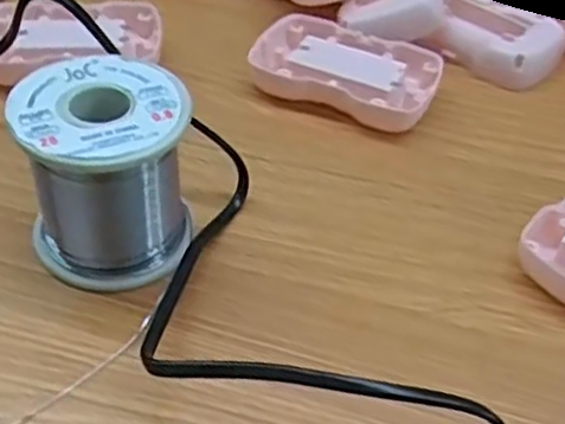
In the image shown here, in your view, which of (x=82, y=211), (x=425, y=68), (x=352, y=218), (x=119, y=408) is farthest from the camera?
(x=425, y=68)

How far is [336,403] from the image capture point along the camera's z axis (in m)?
0.267

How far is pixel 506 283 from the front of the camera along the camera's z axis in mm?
312

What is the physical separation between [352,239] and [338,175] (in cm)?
4.1

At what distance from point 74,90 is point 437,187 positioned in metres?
0.162

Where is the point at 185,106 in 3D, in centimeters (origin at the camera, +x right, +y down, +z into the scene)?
(-3.4, -3.7, 28.0)

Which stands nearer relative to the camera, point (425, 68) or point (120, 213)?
point (120, 213)

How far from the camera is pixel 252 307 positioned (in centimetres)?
29.5

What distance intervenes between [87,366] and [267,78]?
17.1 cm

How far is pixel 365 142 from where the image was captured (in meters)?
0.374

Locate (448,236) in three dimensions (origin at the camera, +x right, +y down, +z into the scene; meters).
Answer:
(0.068, 0.010, 0.329)

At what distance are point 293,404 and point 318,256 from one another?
0.232 feet

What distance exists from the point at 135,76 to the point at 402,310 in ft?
0.434

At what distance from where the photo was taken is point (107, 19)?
0.411 metres

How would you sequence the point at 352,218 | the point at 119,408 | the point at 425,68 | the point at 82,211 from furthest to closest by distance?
the point at 425,68, the point at 352,218, the point at 82,211, the point at 119,408

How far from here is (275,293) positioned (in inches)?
11.90

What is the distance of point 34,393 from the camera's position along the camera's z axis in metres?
0.263

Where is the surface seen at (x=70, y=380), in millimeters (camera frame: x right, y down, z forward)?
(-73, 58, 267)

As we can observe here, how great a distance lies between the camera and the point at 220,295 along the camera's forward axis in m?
0.296

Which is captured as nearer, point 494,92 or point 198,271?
point 198,271

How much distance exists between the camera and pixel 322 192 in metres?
0.346

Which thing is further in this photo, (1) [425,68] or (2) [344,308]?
(1) [425,68]

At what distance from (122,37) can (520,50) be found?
0.652 ft
